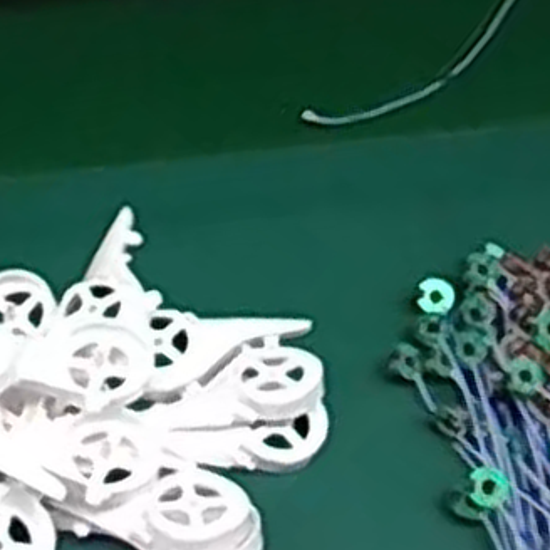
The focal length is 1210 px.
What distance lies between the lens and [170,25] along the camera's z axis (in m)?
0.721

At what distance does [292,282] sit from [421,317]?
0.064 m

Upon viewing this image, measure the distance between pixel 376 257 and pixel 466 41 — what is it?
7.46 inches

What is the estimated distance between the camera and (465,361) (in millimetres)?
581

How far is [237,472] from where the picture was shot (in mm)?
544

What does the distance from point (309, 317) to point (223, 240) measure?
0.194 feet

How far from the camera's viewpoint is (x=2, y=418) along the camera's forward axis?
0.514 meters

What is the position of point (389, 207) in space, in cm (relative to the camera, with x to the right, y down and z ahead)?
(5.8, -3.5, 62.8)

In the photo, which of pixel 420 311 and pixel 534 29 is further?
pixel 534 29

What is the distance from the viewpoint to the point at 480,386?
573 mm

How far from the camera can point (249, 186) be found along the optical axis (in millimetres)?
633

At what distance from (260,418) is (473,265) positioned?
5.52 inches

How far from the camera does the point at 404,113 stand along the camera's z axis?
688 mm

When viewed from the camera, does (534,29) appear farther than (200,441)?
Yes

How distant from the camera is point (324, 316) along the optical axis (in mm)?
596

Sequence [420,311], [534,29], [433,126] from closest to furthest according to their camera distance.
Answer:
[420,311], [433,126], [534,29]

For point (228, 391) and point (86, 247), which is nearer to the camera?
point (228, 391)

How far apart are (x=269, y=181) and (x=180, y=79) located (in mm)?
113

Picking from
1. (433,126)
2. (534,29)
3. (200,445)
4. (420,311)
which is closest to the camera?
(200,445)

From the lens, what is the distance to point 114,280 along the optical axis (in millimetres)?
578

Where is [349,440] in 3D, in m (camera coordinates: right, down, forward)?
(0.034, 0.076, 0.564)

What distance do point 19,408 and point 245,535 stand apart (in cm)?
11.5

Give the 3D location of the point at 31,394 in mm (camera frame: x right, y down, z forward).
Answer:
(-108, 53, 531)
